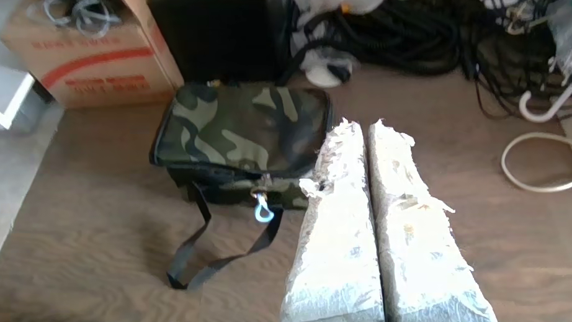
Q: How far back from the lens is the spot at pixel x=437, y=95 (m)? No need to be exact.
A: 0.92 metres
Q: Give the depth of the spot at pixel x=495, y=9 relative to the camera. Measure in m. No need to be exact.
A: 0.96 metres
Q: camera to the spot at pixel x=192, y=1 distance pls
Measure in m. No need to be exact.
A: 0.85 metres
Q: What distance is the spot at pixel x=493, y=165 from the camera at (m)? No need to be exact.
A: 0.79 metres
Q: I'd like the distance from the camera to the spot at pixel x=464, y=53. Measure in m. No need to be exact.
A: 0.95 metres
Q: Compute the depth of the spot at pixel x=474, y=29 in camera coordinates. Measure in m. No need to be exact.
A: 0.99 metres
Q: Camera distance of the spot at pixel x=518, y=44 (m)? No need to be exact.
A: 0.94 metres
